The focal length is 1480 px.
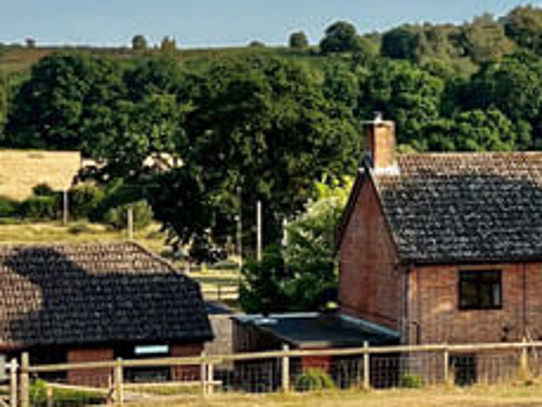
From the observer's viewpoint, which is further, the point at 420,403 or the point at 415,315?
the point at 415,315

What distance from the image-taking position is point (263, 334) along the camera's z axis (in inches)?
1837

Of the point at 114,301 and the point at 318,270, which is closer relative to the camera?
the point at 114,301

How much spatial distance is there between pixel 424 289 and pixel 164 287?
29.2 feet

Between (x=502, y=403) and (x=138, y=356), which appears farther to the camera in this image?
(x=138, y=356)

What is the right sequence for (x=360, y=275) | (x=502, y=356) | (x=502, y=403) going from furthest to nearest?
(x=360, y=275) → (x=502, y=356) → (x=502, y=403)

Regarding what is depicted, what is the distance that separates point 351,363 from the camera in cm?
4150

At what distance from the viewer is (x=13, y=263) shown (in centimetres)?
4802

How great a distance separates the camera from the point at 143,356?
45.8 meters

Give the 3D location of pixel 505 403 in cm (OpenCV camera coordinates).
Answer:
(471, 403, 3017)

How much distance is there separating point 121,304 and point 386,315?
328 inches

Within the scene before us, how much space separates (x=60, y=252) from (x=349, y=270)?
9590mm

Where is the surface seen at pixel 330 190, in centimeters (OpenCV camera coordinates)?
(256, -56, 6495)

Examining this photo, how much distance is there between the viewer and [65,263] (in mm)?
48392

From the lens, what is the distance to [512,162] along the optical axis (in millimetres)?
48064

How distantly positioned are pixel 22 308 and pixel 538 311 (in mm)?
15737

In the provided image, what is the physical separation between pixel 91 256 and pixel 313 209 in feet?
37.0

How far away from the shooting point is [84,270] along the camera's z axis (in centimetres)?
4805

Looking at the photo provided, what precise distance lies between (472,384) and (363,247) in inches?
457

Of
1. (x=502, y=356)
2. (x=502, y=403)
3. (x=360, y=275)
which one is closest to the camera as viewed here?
(x=502, y=403)

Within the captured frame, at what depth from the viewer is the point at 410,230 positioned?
43.9 m

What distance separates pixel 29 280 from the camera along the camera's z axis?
155 ft

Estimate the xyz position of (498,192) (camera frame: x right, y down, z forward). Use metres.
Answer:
(6.96, -0.32, 46.07)
